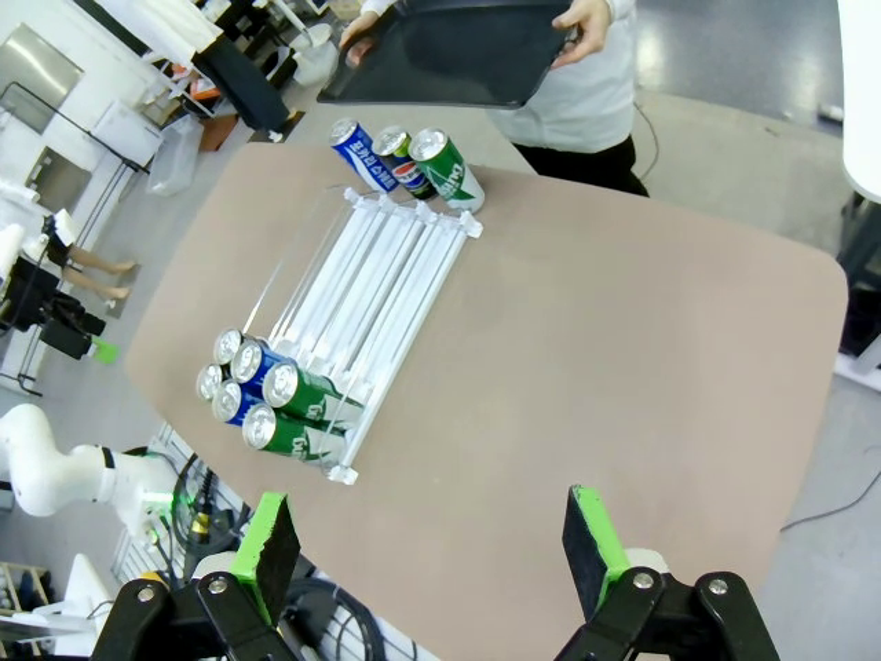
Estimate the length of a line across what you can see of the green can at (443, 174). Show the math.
True span ≈ 4.9 cm
Endpoints: (432, 183), (463, 160)
Span in pixels = √((463 − 432)² + (183 − 160)²) = 39 px
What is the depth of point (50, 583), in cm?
248.9
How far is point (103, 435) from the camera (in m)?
2.50
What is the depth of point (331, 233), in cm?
78.5
